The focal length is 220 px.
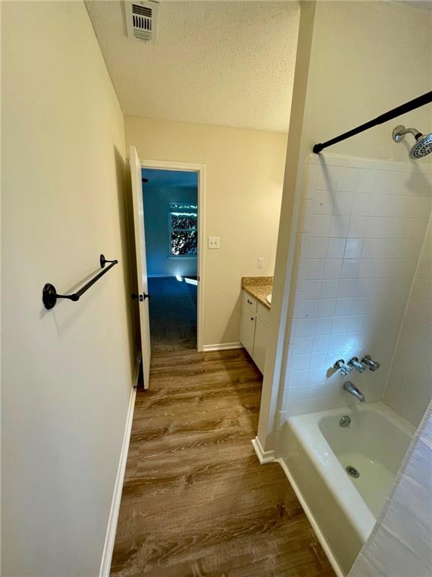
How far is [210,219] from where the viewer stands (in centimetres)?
241

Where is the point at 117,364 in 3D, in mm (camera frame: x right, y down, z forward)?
(-654, 505, 1491)

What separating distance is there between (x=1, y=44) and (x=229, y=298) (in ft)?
7.96

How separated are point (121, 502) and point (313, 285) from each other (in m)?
1.65

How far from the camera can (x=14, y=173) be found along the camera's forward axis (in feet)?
1.63

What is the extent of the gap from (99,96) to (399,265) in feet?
6.39

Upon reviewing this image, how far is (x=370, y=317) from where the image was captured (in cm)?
138

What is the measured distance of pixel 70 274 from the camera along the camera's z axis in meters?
0.80

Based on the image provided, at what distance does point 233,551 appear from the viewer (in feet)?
3.67

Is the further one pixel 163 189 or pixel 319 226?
pixel 163 189

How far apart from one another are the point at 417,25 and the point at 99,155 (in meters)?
1.67

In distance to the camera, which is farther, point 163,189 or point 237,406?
point 163,189

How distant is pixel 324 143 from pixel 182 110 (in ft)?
4.87

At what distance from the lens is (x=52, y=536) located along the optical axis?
2.02 feet

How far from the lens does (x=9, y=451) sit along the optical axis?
0.44m

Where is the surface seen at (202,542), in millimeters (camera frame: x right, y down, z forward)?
(-67, 1291, 1144)

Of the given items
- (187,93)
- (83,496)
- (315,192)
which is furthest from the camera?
(187,93)

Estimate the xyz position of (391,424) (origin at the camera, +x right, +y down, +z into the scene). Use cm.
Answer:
(113, 88, 145)

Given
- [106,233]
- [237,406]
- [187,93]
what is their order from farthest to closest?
[237,406] → [187,93] → [106,233]

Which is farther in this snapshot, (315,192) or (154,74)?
(154,74)

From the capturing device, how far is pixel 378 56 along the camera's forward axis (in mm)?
1055

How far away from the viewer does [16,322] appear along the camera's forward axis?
0.48 metres

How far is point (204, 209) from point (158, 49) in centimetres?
122
